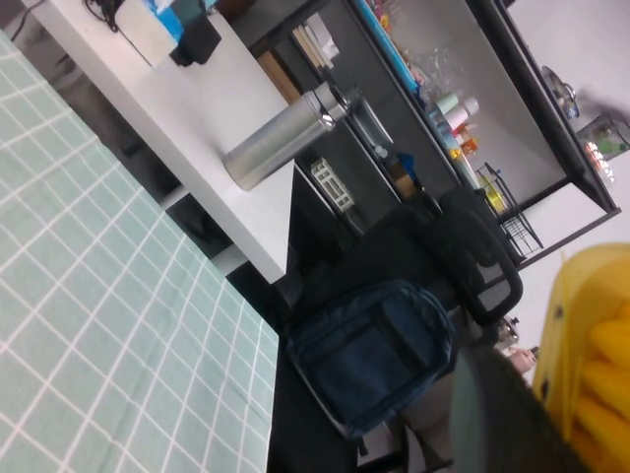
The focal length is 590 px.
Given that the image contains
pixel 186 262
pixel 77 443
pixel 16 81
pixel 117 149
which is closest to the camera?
pixel 77 443

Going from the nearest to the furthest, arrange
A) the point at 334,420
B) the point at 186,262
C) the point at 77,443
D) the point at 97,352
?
the point at 77,443
the point at 97,352
the point at 186,262
the point at 334,420

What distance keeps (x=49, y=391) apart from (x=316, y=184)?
7.355 ft

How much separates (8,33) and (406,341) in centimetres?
115.9

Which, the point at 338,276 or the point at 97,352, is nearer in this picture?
the point at 97,352

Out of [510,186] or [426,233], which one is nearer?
[426,233]

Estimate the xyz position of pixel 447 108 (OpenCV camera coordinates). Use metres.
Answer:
(0.582, -0.579, 2.623)

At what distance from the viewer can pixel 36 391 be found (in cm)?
42.0

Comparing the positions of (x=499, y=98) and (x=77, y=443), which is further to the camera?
(x=499, y=98)

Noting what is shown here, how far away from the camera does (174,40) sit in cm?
103.1

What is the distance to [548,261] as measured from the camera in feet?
9.798

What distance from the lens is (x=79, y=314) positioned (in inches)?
19.84

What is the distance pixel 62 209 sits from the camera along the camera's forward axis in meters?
0.572

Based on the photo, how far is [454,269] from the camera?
164.4 cm

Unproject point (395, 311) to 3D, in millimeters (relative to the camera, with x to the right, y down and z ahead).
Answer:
(216, 198, 1607)

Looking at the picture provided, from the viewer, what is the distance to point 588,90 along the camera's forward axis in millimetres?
2817

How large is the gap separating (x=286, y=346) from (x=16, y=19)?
1.069 metres

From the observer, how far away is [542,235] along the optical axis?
295.1 cm

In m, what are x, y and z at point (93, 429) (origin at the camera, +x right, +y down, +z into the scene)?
(-0.166, 0.142, 0.444)

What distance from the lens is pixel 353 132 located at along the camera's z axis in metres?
2.548

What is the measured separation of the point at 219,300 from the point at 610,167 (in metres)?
2.638

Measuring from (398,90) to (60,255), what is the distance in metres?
2.263

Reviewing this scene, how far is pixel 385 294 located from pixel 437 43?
5.184ft
